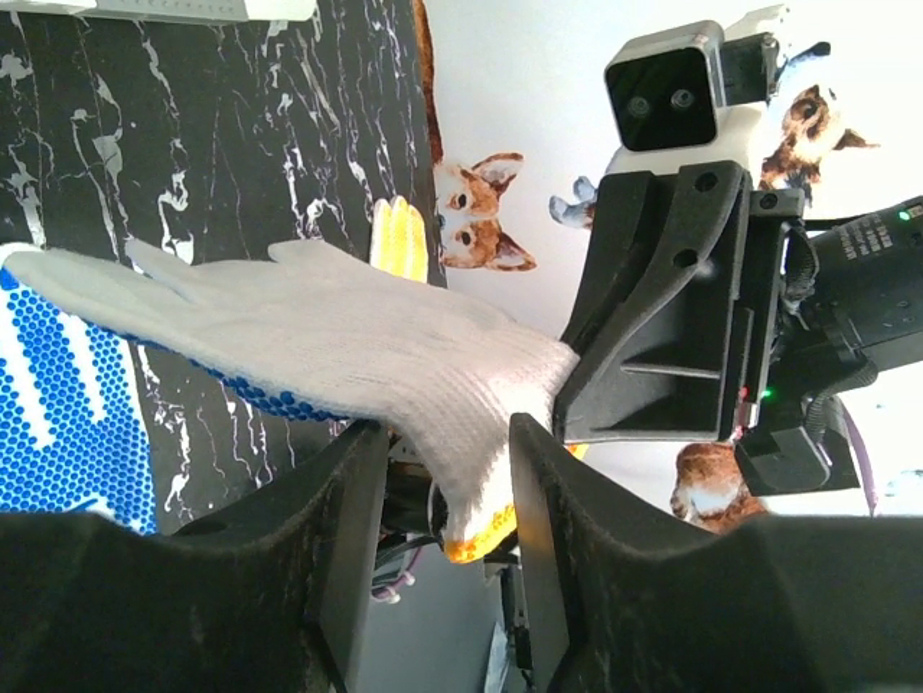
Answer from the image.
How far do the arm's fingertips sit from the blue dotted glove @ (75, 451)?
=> 7.9 inches
